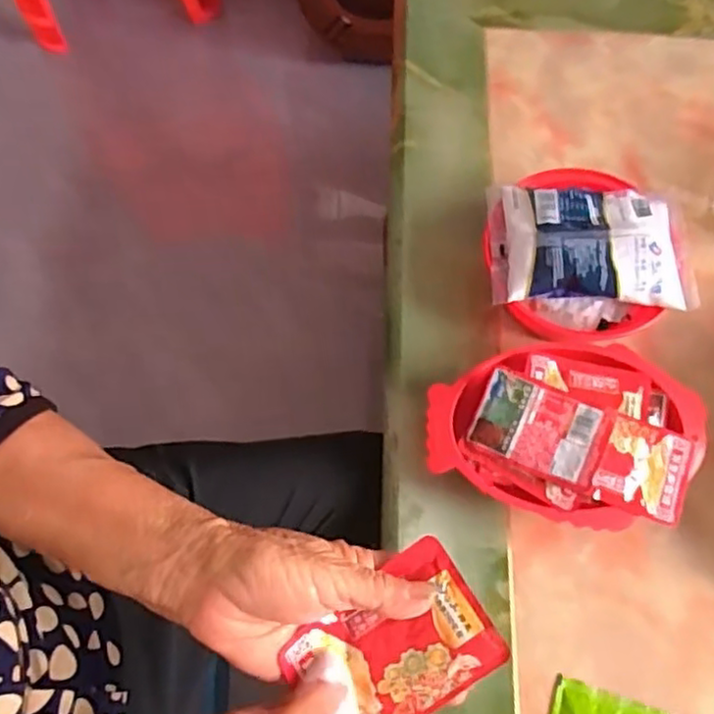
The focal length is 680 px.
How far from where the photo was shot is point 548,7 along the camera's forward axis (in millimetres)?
784

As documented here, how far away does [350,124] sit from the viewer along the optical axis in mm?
1441

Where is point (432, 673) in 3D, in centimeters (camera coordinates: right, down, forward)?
(3.7, 15.5, 33.1)

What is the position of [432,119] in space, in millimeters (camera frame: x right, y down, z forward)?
(79, -250, 710)

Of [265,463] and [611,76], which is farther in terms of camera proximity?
[611,76]

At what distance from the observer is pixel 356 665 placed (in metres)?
0.337

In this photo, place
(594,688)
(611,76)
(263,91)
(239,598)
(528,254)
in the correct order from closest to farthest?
(239,598), (594,688), (528,254), (611,76), (263,91)

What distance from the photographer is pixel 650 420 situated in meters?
0.540

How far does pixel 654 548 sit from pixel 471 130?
439 millimetres

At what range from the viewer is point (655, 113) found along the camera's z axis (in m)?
0.718

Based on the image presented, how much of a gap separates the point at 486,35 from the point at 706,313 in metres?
0.394

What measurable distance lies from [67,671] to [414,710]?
0.603ft

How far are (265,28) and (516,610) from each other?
1.332 m

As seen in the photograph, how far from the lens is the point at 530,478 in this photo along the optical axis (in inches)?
20.52

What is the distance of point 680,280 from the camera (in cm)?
56.7

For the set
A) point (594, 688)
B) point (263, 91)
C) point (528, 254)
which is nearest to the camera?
point (594, 688)

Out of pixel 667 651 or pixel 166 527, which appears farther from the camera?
pixel 667 651

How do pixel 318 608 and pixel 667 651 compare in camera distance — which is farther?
pixel 667 651

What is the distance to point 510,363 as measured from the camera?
554mm

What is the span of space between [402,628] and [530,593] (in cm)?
23.3

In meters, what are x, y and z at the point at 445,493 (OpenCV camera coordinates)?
(0.074, 0.114, 0.563)

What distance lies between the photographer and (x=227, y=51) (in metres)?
1.526

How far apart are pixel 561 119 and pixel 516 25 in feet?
0.489
